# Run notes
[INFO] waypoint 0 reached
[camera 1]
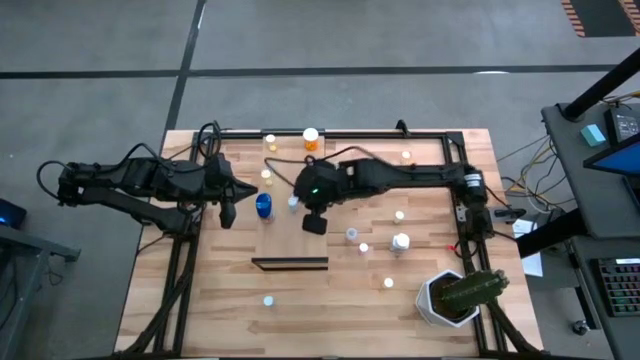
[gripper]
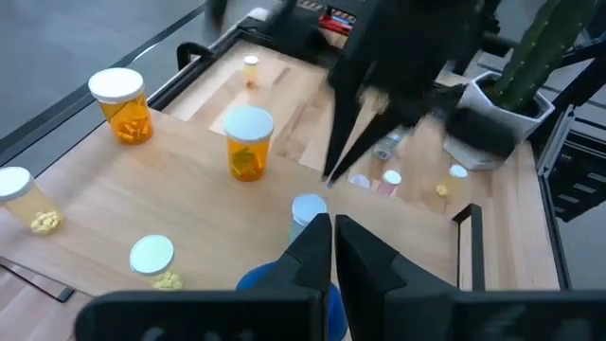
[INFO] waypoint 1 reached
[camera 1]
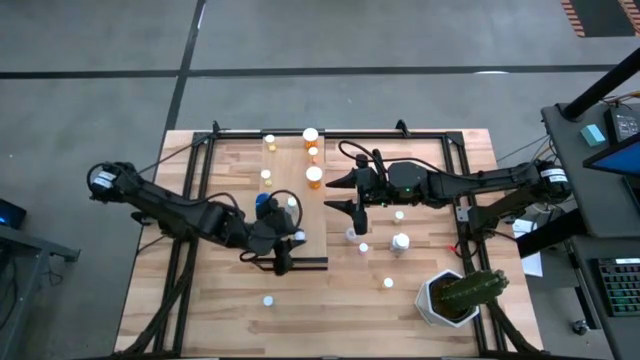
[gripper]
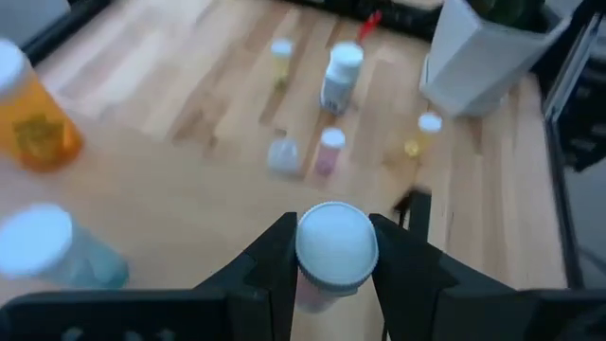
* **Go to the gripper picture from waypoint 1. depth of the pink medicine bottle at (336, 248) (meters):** 0.09
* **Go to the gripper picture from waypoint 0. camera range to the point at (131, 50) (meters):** 2.02
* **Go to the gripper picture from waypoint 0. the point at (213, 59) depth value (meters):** 0.66
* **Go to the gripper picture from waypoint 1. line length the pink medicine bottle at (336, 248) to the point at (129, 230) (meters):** 0.14
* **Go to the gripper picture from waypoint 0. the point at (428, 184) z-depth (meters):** 0.55
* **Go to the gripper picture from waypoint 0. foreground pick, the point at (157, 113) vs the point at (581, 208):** point at (157, 113)
